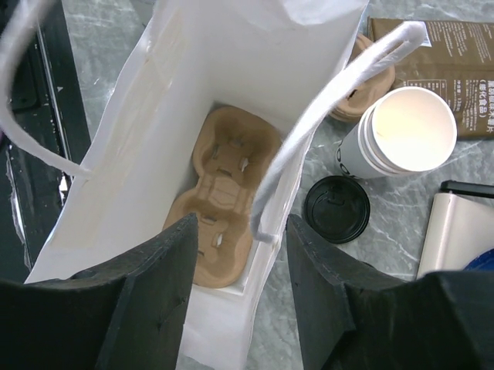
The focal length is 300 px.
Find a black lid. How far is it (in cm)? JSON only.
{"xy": [336, 202], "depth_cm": 42.0}
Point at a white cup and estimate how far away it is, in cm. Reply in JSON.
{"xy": [404, 136], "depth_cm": 30.1}
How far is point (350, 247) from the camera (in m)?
0.424
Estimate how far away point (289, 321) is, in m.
0.404
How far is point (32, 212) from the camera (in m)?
0.393
